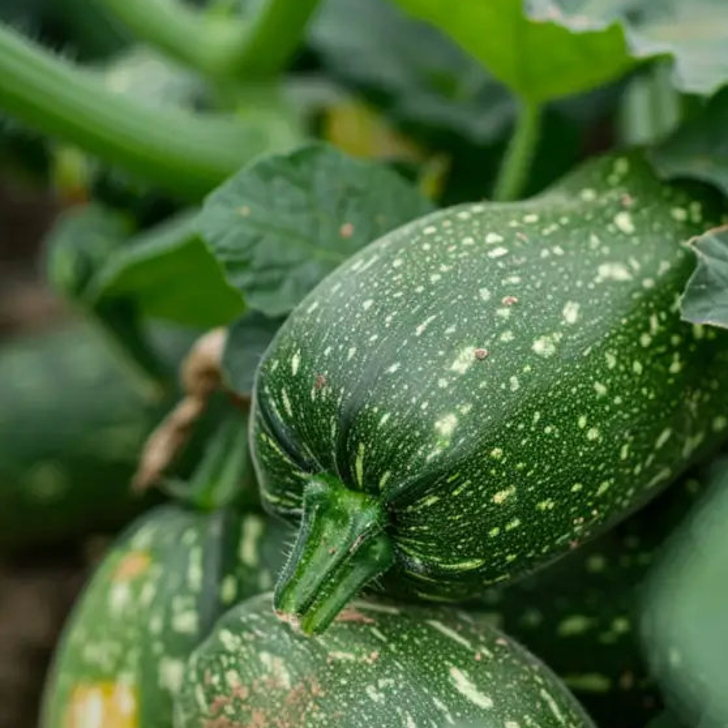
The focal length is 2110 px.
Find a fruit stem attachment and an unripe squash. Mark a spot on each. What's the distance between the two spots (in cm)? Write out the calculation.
Fruit stem attachment: at (332, 553), depth ≈ 66.5 cm
Unripe squash: at (492, 386), depth ≈ 67.2 cm
Difference in the image plane ≈ 7.3 cm
Depth difference = 67.2 − 66.5 = 0.7 cm
Straight-line distance = √(difference in the image plane² + depth difference²) = √(7.3² + 0.7²) = 7.3 cm
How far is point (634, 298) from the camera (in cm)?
71.3
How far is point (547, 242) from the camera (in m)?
0.71
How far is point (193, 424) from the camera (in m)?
0.86
